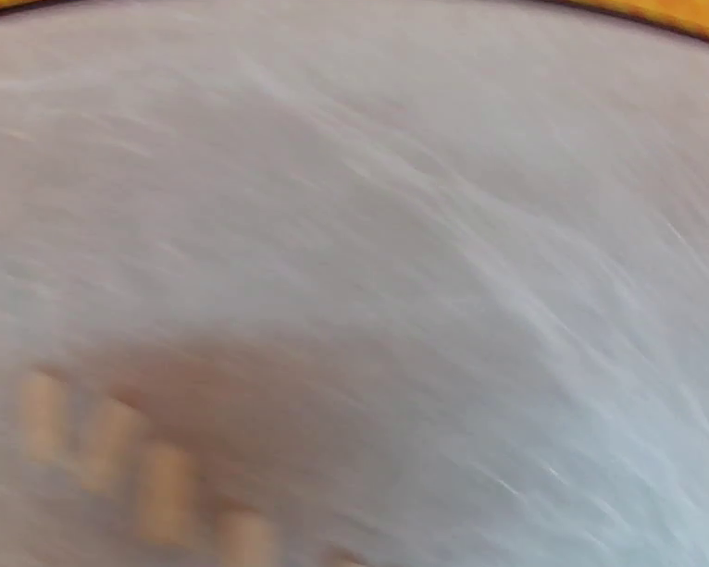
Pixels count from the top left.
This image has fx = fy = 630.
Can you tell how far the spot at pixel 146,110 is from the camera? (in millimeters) 324 mm
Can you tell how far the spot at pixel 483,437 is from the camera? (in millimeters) 243 mm
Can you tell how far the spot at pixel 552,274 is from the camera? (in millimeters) 289 mm
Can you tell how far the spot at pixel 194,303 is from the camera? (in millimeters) 263 mm
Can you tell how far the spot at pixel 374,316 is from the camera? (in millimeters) 267 mm
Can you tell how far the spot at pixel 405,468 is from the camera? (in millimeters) 233 mm
